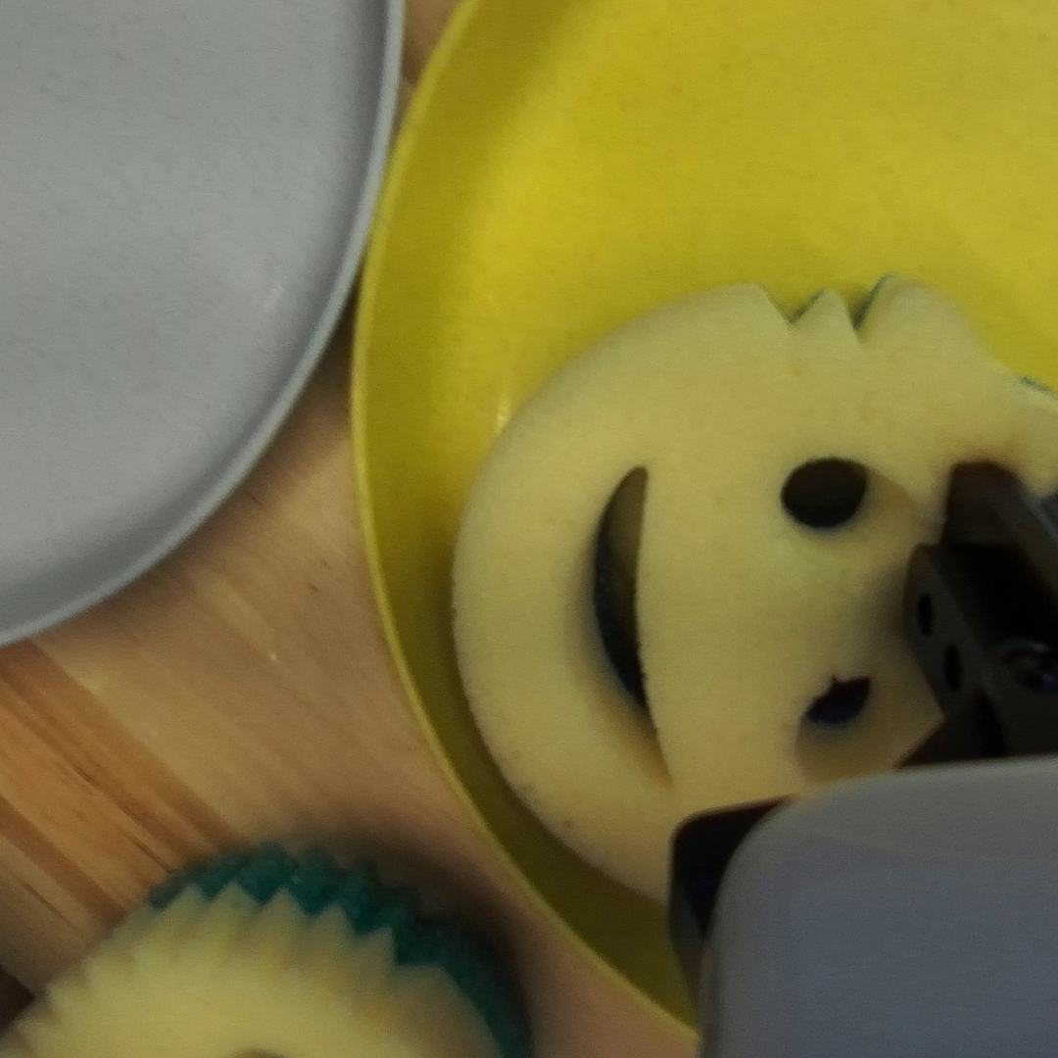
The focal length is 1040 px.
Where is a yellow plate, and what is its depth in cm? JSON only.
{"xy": [754, 138], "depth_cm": 18.1}
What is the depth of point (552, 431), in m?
0.163
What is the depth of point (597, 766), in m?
0.175
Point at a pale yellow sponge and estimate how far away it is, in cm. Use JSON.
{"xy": [724, 568], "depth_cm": 16.2}
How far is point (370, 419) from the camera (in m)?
0.179
